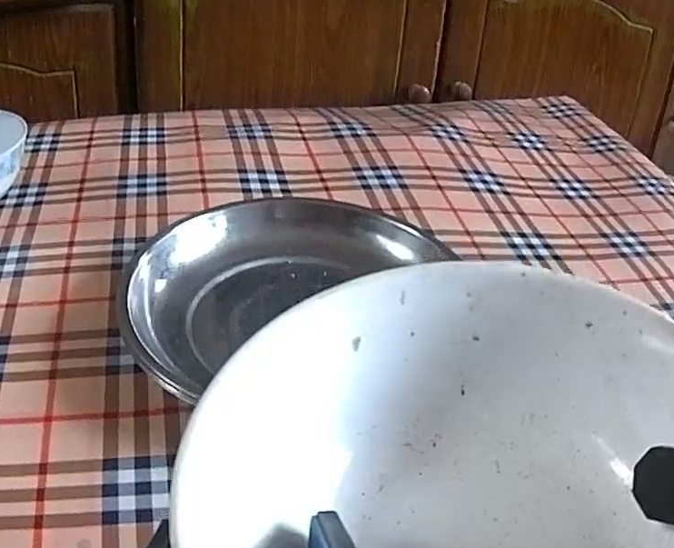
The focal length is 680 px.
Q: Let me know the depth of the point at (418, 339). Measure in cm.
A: 19.1 centimetres
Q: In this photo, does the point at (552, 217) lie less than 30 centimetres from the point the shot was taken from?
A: no
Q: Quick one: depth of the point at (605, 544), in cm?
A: 16.6 centimetres
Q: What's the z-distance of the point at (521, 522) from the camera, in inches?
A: 7.0 inches
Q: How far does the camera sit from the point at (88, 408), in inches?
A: 13.4 inches
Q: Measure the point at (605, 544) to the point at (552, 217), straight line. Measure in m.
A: 0.454 metres
